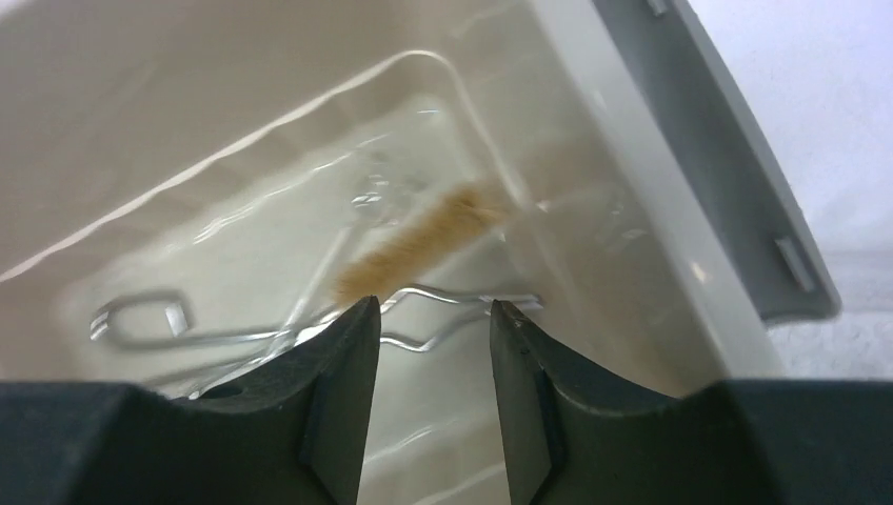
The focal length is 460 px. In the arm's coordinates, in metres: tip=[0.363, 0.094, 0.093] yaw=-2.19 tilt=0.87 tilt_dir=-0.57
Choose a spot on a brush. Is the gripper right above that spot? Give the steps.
Brush: at (473, 209)
Going straight down, the gripper lands at: (447, 285)
Offset right in the image ≈ 0.014 m
Offset up in the image ≈ 0.039 m
Image right, in the arm's axes = (cos(yaw), sin(yaw)) = (cos(-2.19), sin(-2.19)) = (-0.580, -0.814)
Image up, in the arm's axes = (-sin(yaw), cos(yaw)) = (0.814, -0.580)
Move = offset right * image right + offset up * image up = 0.014 * (-0.580, -0.814) + 0.039 * (0.814, -0.580) = (0.024, -0.034) m
New position = tip + move = (0.363, 0.094) + (0.024, -0.034) = (0.387, 0.060) m
Length of the move = sqrt(0.024^2 + (-0.034)^2) = 0.042 m
Lined up (within 0.02 m)? 0.042 >= 0.02, so no
